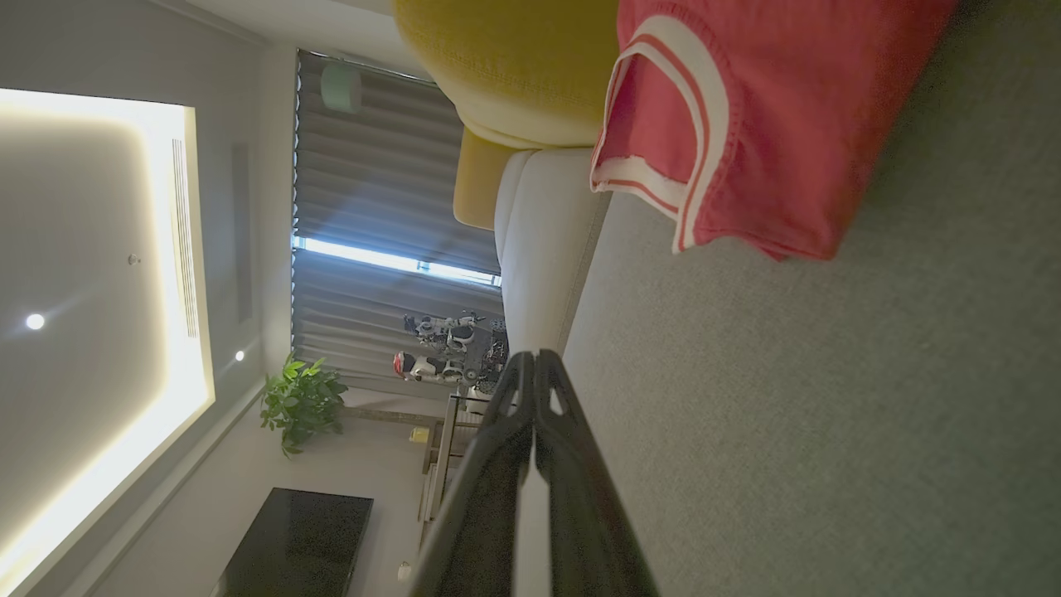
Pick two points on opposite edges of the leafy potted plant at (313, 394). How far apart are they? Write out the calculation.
True size ≈ 69.8 cm
Endpoints: (272, 429), (338, 374)
Apparent size = √((338 − 272)² + (429 − 374)²) = 86 px
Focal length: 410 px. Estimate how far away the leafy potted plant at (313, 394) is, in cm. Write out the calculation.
Distance from the camera = focal length × true size ÷ apparent size = 410 × 69.8 ÷ 86 = 332.8 cm
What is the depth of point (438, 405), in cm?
427.2
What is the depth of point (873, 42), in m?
0.112
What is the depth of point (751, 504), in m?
0.171
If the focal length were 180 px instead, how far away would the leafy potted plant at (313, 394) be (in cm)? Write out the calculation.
Distance from the camera = focal length × true size ÷ apparent size = 180 × 69.8 ÷ 86 = 146.1 cm
